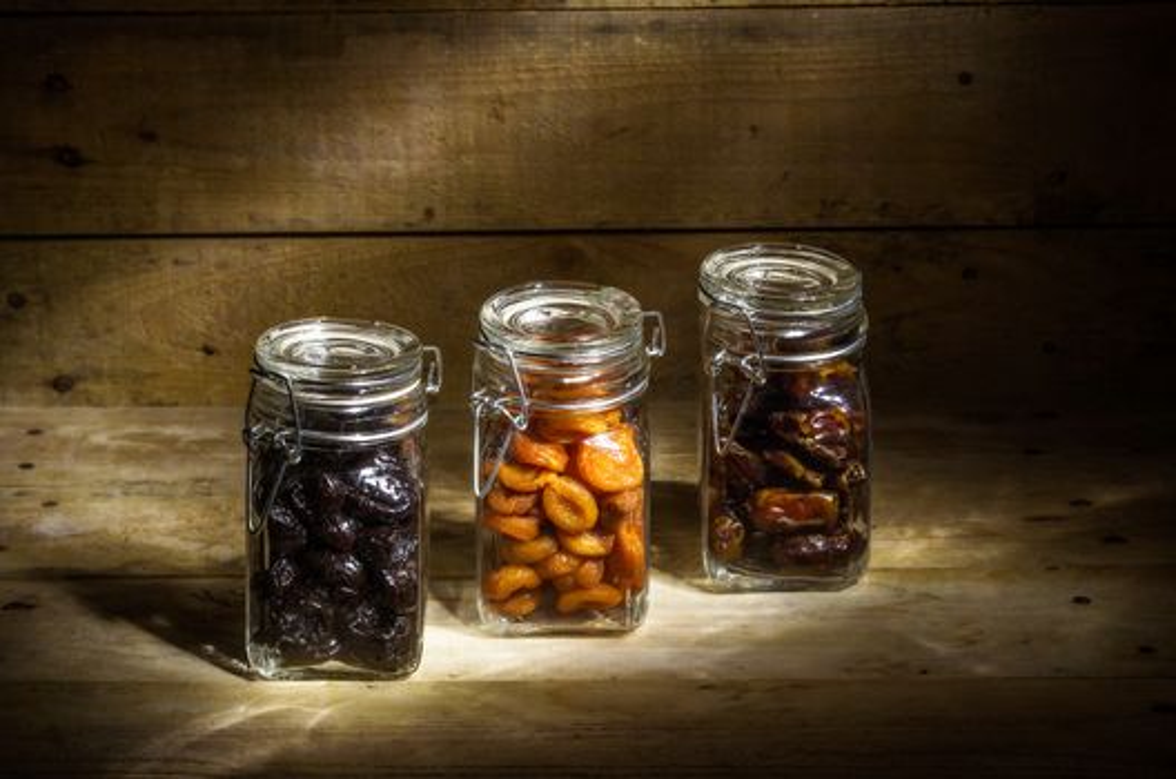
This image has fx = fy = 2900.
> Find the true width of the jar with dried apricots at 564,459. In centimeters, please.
About 8.7 cm
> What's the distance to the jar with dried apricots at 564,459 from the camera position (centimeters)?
About 144.5 cm
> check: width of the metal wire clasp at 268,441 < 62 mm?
Yep
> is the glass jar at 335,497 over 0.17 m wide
Nope
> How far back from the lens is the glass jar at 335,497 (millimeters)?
About 1398 mm
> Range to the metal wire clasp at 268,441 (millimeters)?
About 1415 mm
